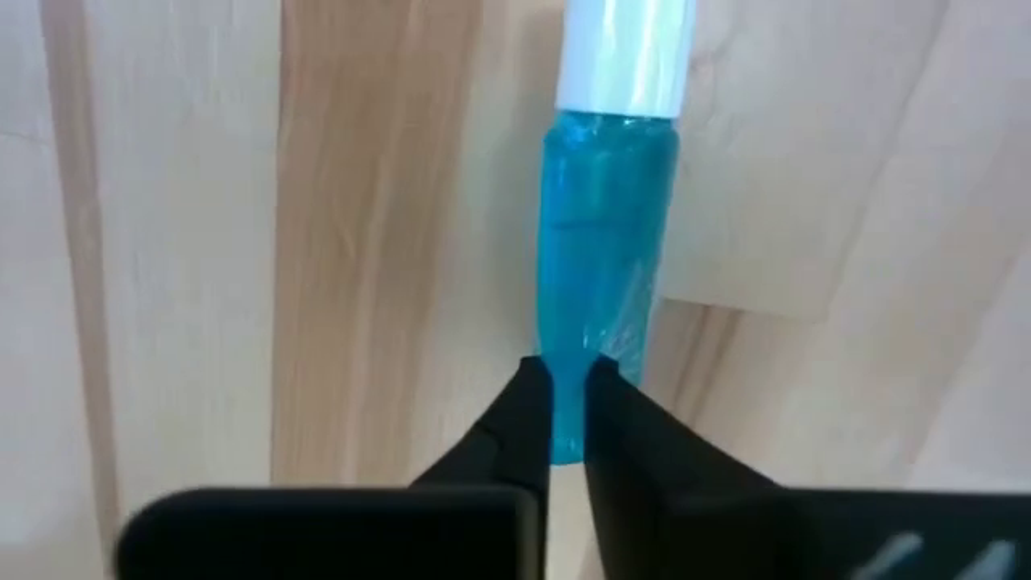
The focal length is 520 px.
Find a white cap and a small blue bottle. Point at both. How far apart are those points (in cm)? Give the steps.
White cap: pixel (629, 34), depth ≈ 9.3 cm
Small blue bottle: pixel (609, 142), depth ≈ 9.5 cm
Gap across the image ≈ 1.9 cm
Depth gap = 9.5 - 9.3 = 0.2 cm
Straight-line distance = √(gap across the image² + depth gap²) = √(1.9² + 0.2²) = 1.9 cm
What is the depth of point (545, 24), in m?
0.10
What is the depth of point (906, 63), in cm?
10.5
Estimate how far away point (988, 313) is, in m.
0.13
